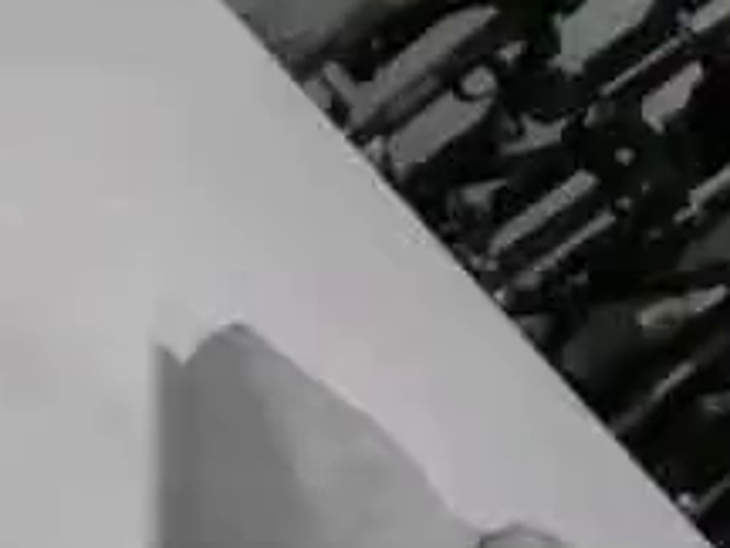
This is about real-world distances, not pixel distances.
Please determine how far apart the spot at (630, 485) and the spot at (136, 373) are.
0.461 m

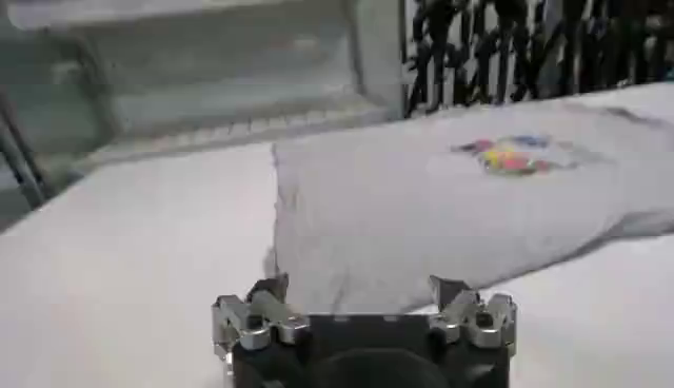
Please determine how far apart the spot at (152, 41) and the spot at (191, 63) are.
0.137 m

